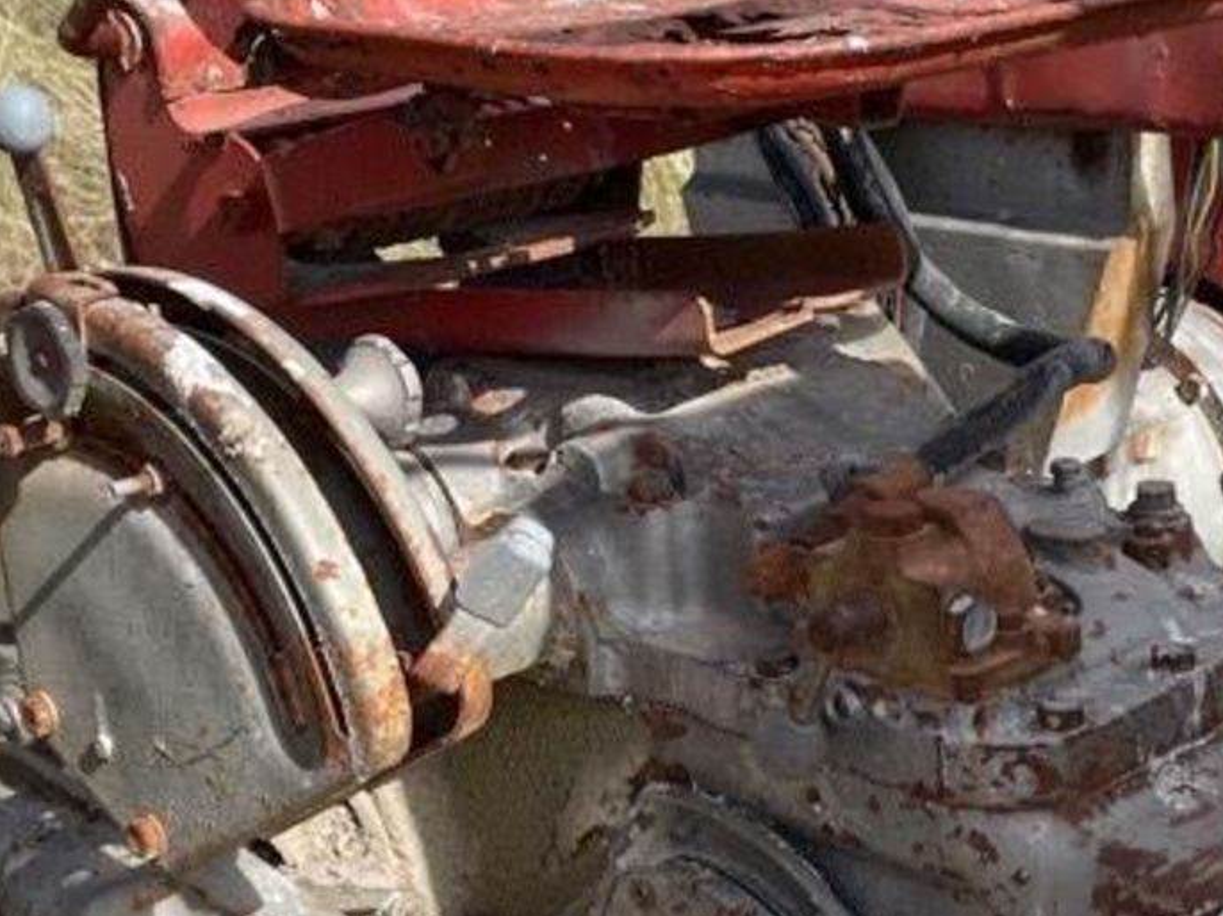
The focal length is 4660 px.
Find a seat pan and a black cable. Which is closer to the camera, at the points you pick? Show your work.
Seat pan: pixel (746, 9), depth ≈ 187.6 cm
Black cable: pixel (931, 271), depth ≈ 219.9 cm
Depths: 187.6 < 219.9
Closer to the camera: seat pan
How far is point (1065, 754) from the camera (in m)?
1.686
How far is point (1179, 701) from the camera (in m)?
1.718
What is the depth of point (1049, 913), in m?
1.676
